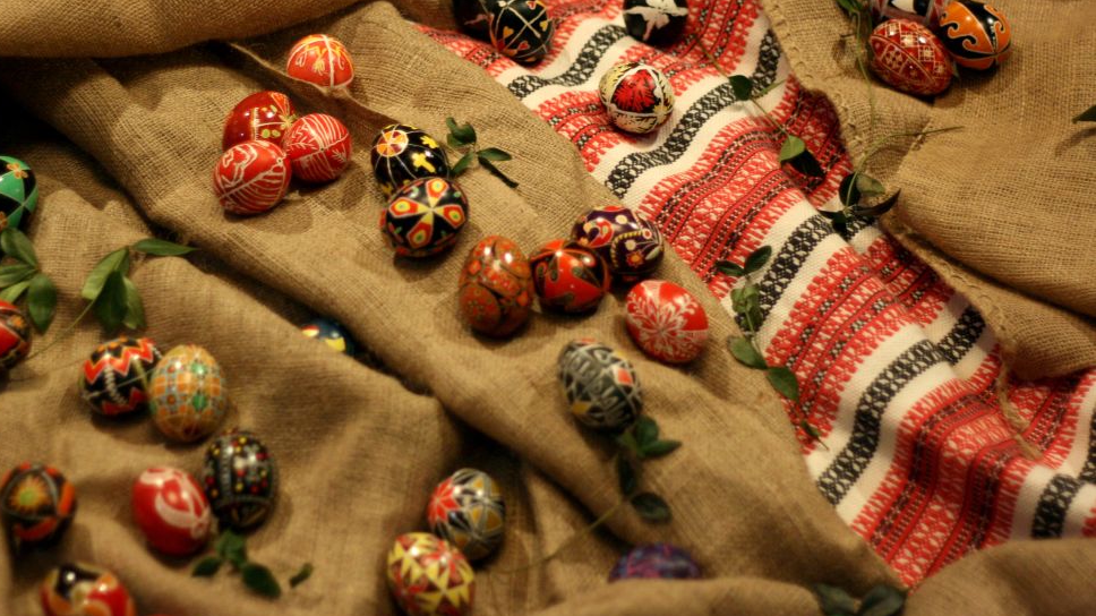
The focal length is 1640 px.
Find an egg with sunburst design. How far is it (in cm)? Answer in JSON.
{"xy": [430, 579], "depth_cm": 89.1}
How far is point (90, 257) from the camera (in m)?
1.02
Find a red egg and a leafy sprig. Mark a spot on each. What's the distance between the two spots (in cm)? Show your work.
Red egg: at (171, 510), depth ≈ 89.7 cm
Leafy sprig: at (752, 325), depth ≈ 102.3 cm
Difference in the image plane ≈ 35.2 cm
Depth difference = 102.3 - 89.7 = 12.6 cm
Distance = √(difference in the image plane² + depth difference²) = √(35.2² + 12.6²) = 37.4 cm
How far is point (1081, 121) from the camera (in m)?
1.08
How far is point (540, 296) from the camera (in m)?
0.99
